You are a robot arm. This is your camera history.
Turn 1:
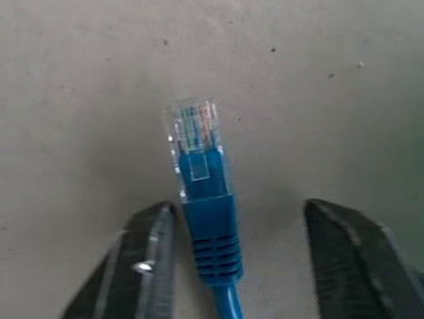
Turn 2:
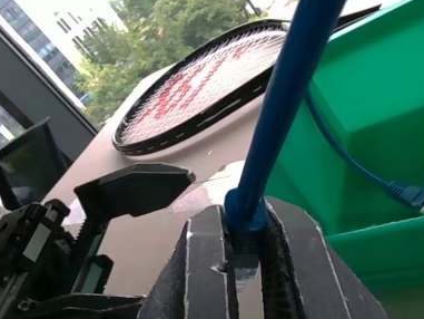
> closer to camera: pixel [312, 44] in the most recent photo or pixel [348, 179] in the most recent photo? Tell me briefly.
Pixel [312, 44] in the most recent photo, by the look of it.
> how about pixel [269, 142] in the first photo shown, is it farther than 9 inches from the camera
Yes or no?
no
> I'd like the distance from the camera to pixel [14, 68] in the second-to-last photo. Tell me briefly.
3.9 inches from the camera.
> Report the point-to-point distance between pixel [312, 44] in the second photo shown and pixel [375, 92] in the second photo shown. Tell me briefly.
Estimated: 10.0 inches.
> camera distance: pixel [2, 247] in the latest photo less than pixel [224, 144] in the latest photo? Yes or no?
yes
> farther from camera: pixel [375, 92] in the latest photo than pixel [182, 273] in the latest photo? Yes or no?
yes
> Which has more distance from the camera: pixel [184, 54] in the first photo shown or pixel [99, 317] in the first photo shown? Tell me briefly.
The farther one is pixel [184, 54] in the first photo shown.
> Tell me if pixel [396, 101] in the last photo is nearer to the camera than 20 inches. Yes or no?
yes
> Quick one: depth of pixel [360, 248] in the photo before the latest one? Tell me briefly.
Looks like 2.9 inches.
